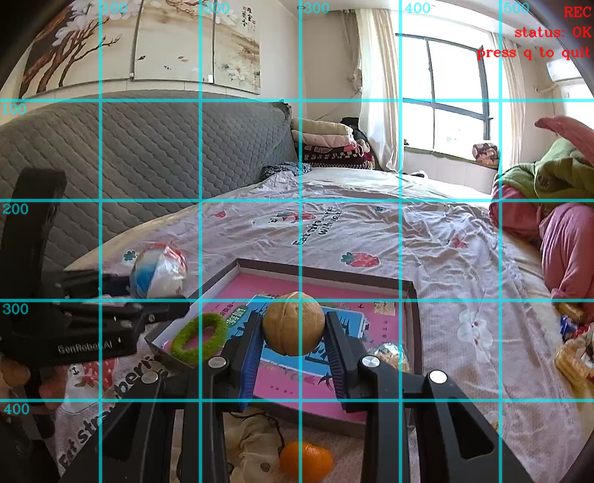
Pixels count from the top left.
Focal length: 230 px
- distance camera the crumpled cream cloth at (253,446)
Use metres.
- roughly 0.128 m
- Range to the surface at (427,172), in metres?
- roughly 2.250 m
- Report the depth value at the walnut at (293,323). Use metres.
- roughly 0.101 m
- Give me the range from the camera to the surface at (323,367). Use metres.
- roughly 0.225 m
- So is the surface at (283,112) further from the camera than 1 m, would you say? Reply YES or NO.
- YES
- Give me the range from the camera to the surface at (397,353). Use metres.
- roughly 0.174 m
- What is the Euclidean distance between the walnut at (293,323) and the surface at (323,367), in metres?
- roughly 0.154 m
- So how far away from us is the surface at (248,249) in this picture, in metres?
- roughly 0.488 m
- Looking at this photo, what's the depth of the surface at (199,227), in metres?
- roughly 0.608 m
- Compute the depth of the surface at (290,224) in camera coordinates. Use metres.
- roughly 0.599 m
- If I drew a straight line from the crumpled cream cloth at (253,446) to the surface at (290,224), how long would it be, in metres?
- roughly 0.527 m
